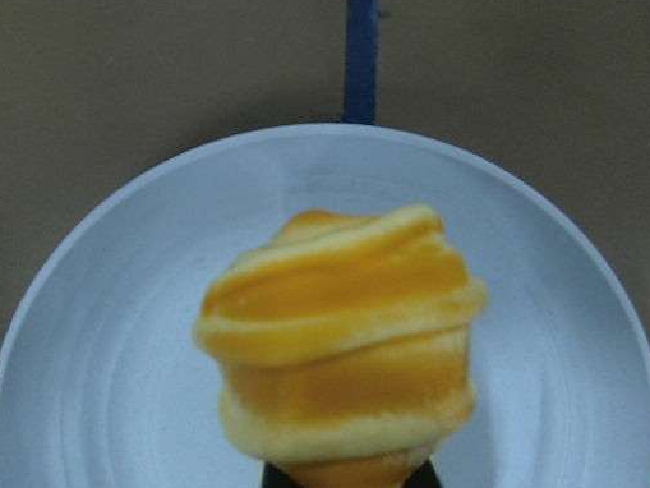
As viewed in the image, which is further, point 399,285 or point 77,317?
point 77,317

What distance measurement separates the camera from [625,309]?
171mm

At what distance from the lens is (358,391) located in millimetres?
120

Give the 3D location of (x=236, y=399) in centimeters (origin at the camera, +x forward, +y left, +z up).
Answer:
(12.5, 1.9, -3.3)

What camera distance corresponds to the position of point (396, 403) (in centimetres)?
12.1

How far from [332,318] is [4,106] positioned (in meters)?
0.138

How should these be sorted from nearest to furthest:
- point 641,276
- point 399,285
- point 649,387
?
point 399,285, point 649,387, point 641,276

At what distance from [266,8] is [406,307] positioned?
114 mm

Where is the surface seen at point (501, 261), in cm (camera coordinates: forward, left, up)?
(18.7, -5.5, -0.5)

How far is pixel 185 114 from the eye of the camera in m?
0.190

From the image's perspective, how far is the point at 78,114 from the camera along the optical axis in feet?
0.619

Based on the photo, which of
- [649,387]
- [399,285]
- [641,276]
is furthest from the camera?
[641,276]

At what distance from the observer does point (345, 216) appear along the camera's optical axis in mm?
138

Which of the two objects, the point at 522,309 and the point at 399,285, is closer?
the point at 399,285

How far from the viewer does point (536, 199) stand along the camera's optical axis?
0.167m

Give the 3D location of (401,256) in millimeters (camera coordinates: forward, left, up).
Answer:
(126, -16, -3)

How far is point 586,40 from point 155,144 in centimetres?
14.0

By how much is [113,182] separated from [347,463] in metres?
0.121

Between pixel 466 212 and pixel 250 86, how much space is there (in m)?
0.078

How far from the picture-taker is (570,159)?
0.194 meters

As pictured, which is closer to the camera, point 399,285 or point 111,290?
point 399,285

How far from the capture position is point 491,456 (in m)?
0.201

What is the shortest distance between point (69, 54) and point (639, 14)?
178mm
